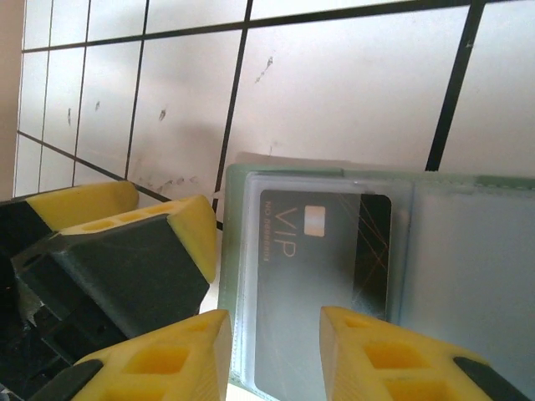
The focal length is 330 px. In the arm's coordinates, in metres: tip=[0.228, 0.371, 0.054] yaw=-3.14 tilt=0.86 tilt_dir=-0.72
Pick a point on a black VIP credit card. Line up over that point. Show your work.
Black VIP credit card: at (323, 241)
Going straight down, the gripper lands at: (346, 298)
Offset right in the image: about -0.009 m
Offset up in the image: about 0.021 m
Image right, in the arm's axes = (cos(yaw), sin(yaw)) = (cos(-3.14), sin(-3.14)) = (-1.000, -0.002)
Image up, in the arm's axes = (-sin(yaw), cos(yaw)) = (0.002, -1.000)
Move = offset right * image right + offset up * image up = -0.009 * (-1.000, -0.002) + 0.021 * (0.002, -1.000) = (0.009, -0.021) m
Target = tip + move = (0.228, 0.371) + (0.009, -0.021) = (0.237, 0.350) m
Length of the move = sqrt(0.009^2 + (-0.021)^2) = 0.023 m
Lined up before the move (within 0.02 m)? 0.023 >= 0.02, so no
